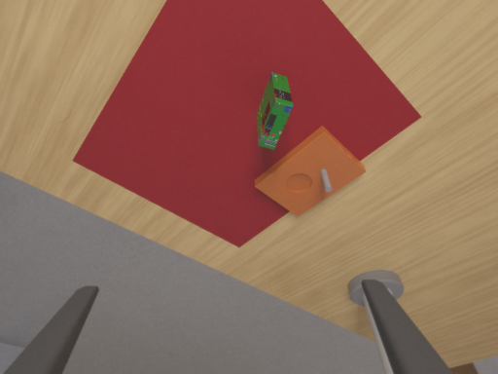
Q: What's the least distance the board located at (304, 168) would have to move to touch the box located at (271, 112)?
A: Approximately 4.7 cm
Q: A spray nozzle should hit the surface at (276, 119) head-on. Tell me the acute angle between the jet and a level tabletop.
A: Approximately 90°
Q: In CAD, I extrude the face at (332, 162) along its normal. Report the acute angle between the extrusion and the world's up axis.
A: Approximately 0°
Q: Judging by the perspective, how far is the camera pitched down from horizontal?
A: Approximately 48°
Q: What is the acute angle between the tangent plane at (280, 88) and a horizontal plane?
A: Approximately 90°
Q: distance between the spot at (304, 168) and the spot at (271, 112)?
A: Approximately 11.3 cm
